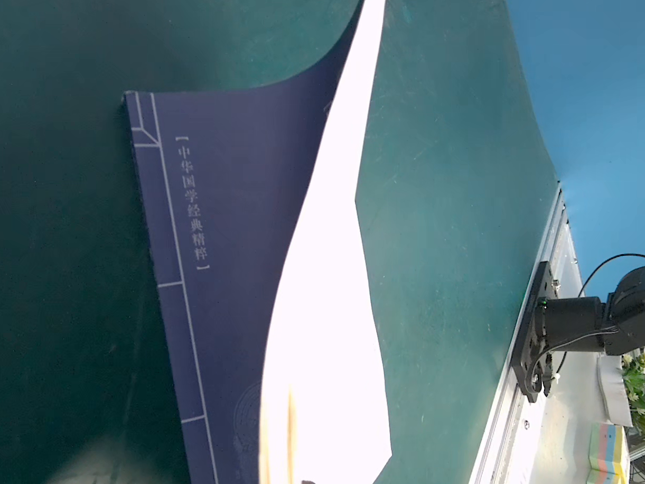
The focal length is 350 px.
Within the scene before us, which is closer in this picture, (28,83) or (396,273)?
(28,83)

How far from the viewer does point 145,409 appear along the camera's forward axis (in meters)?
0.119

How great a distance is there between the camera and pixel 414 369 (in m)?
0.248

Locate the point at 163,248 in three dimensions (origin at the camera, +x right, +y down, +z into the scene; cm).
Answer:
(-6.0, 0.2, 12.8)

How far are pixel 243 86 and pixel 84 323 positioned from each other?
117mm

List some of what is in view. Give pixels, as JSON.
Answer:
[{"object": "dark blue cover", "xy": [224, 207]}]

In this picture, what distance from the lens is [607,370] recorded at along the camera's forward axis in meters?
0.667

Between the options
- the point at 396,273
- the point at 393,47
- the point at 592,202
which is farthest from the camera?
the point at 592,202

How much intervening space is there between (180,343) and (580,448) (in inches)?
26.16

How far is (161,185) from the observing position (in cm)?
13.1

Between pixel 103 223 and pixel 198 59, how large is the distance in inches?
3.08

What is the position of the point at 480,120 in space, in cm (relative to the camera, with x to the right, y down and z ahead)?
(15.8, -11.3, 38.2)

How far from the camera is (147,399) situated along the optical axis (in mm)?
120

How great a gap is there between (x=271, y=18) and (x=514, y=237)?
35.3 cm

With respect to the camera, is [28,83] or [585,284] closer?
[28,83]

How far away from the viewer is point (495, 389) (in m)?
0.346

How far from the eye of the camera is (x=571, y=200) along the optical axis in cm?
60.6

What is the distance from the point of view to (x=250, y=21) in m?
0.175
